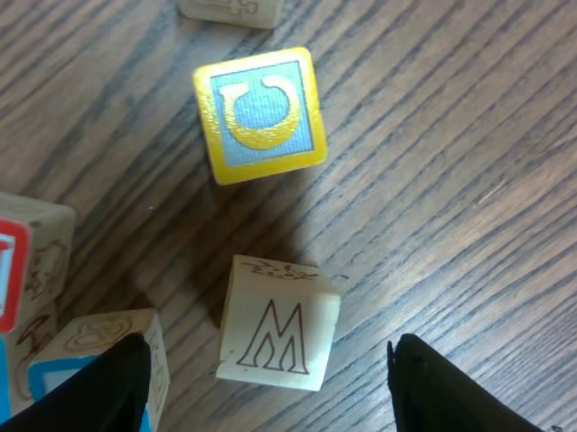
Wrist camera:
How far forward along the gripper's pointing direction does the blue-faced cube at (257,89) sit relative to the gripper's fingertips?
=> 0.029 m.
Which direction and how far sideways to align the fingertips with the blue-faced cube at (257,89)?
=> 0.001 m to the left.
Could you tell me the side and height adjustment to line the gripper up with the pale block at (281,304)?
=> 0.005 m to the right; 0.004 m up.
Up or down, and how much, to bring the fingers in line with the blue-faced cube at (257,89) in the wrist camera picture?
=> 0.058 m up.
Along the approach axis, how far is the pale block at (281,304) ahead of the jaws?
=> 0.014 m.
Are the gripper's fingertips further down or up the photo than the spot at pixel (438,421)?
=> Up.
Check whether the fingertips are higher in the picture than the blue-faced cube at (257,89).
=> No.
